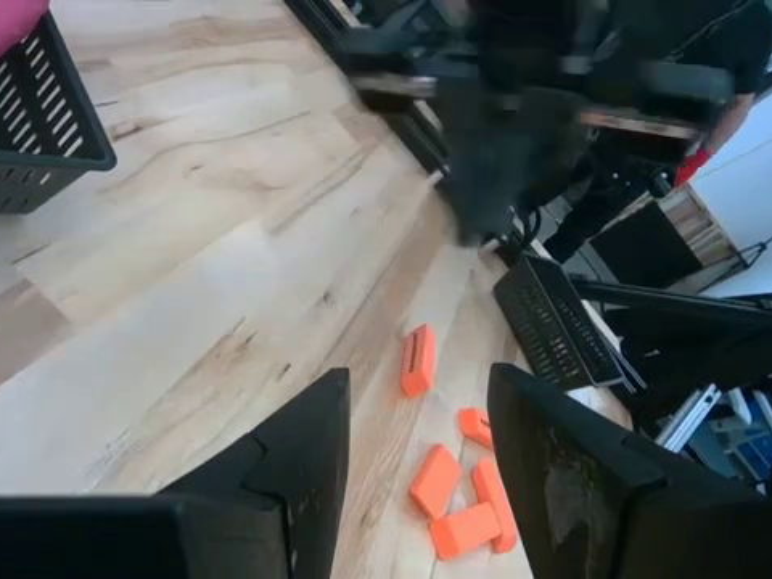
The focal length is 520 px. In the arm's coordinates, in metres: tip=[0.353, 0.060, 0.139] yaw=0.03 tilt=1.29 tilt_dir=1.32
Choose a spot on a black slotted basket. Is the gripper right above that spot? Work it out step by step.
Black slotted basket: at (555, 330)
Going straight down, the gripper lands at: (117, 575)
Gap right in the picture ~ 0.321 m
Gap up in the picture ~ 0.291 m
Picture right, in the arm's axes = (cos(yaw), sin(yaw)) = (cos(0.03), sin(0.03)) = (1.000, 0.030)
Picture up, in the arm's axes = (-sin(yaw), cos(yaw)) = (-0.030, 1.000)
Move = gap right * picture right + gap up * picture up = 0.321 * (1.000, 0.030) + 0.291 * (-0.030, 1.000) = (0.312, 0.301) m
Goal = tip + move = (0.353, 0.060) + (0.312, 0.301) = (0.665, 0.361) m
Length of the move = sqrt(0.312**2 + 0.301**2) = 0.434 m
Lined up (within 0.02 m)? 0.434 >= 0.02, so no
